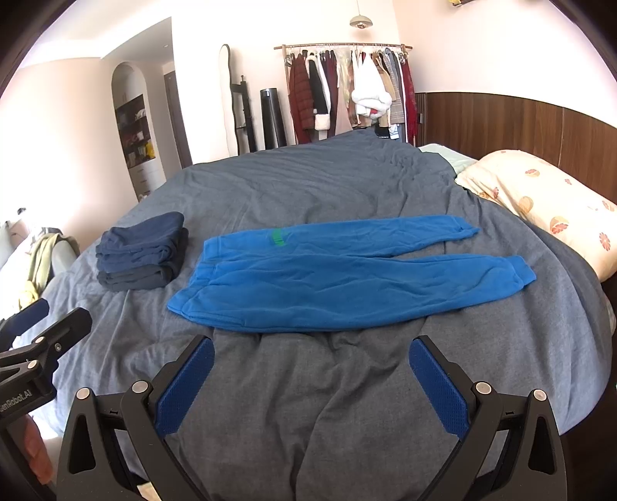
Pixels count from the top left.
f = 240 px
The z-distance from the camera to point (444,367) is 3.0 inches.
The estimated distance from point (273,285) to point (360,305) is 5.6 inches.
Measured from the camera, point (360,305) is 13.4 inches away.
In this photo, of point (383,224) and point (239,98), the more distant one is point (239,98).
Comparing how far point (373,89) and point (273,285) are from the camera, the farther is point (373,89).
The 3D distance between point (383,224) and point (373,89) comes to 52.8 inches.
